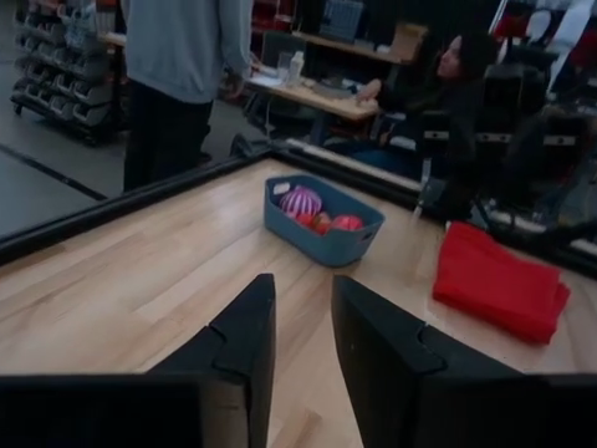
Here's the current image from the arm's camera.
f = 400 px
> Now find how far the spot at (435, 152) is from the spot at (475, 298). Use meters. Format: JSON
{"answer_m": 0.208}
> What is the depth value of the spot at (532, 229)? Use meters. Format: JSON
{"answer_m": 0.723}
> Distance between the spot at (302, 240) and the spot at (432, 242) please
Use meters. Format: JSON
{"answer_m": 0.251}
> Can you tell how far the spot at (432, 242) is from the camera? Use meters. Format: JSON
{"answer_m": 0.648}
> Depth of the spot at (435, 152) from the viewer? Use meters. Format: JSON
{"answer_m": 0.575}
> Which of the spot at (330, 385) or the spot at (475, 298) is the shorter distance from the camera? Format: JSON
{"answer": "spot at (330, 385)"}
